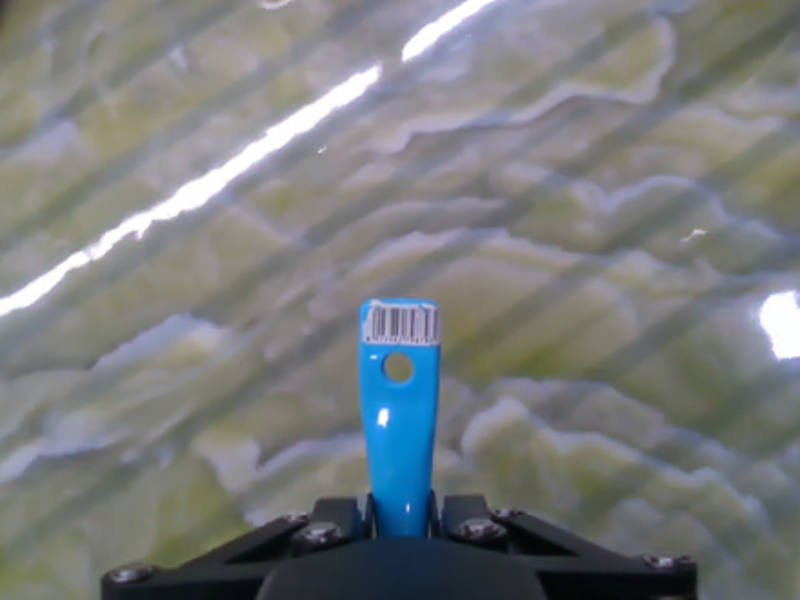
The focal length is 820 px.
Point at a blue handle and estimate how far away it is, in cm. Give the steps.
Pixel: (397, 319)
Opposite edges: (362, 417), (435, 417)
Size in the image = 435 - 362 = 73 px
Actual size: about 1.4 cm
Distance from the camera = focal length * actual size / size in the image = 820 * 1.4 / 73 = 15.7 cm
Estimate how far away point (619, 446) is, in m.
0.335
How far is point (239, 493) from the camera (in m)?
0.346
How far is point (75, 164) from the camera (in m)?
0.381
